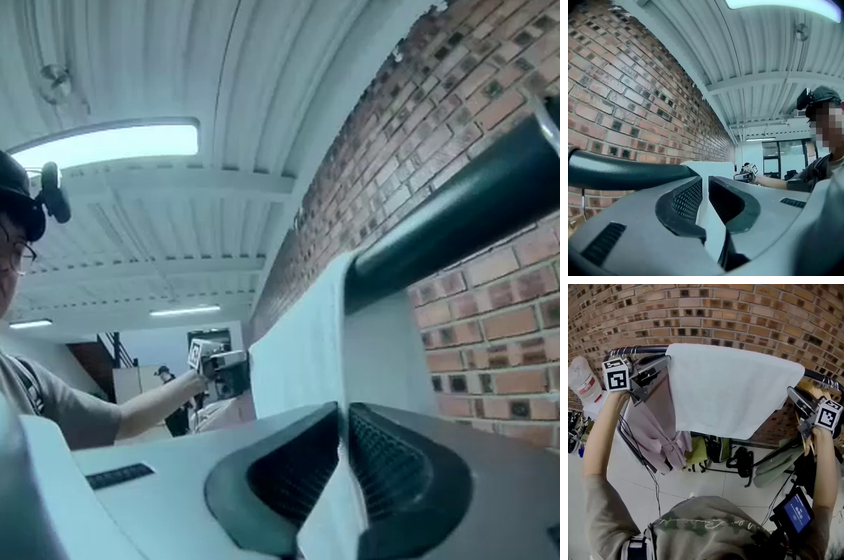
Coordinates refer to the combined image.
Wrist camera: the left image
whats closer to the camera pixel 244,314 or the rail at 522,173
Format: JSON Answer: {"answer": "rail at 522,173"}
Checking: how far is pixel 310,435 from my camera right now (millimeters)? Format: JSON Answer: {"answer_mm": 77}
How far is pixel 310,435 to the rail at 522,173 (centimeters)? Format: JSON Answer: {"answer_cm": 11.5}
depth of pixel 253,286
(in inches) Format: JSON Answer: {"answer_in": 161.6}
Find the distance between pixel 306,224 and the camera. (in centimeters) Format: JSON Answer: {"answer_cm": 131.5}
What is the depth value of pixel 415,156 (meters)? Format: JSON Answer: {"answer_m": 0.475}
